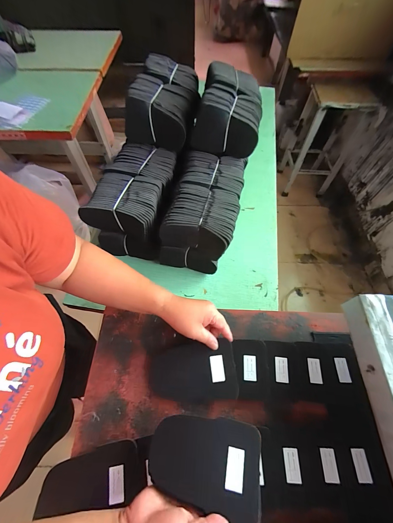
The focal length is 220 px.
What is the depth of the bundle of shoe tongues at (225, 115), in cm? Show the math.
Opposite edges: (241, 71), (218, 156)
Actual size ≈ 22.2 cm
Size in pixels = sqrt((241 - 218)^2 + (156 - 71)^2) = 88 px
Distance from the camera = focal length * actual size / size in pixels = 220 * 22.2 / 88 = 55.5 cm
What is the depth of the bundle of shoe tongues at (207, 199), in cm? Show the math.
Opposite edges: (223, 156), (197, 257)
Actual size ≈ 24.7 cm
Size in pixels = sqrt((223 - 197)^2 + (257 - 156)^2) = 104 px
Distance from the camera = focal length * actual size / size in pixels = 220 * 24.7 / 104 = 52.2 cm
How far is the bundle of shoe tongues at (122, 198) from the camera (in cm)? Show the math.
Opposite edges: (145, 145), (111, 232)
Actual size ≈ 22.2 cm
Size in pixels = sqrt((145 - 111)^2 + (232 - 145)^2) = 93 px
Distance from the camera = focal length * actual size / size in pixels = 220 * 22.2 / 93 = 52.5 cm
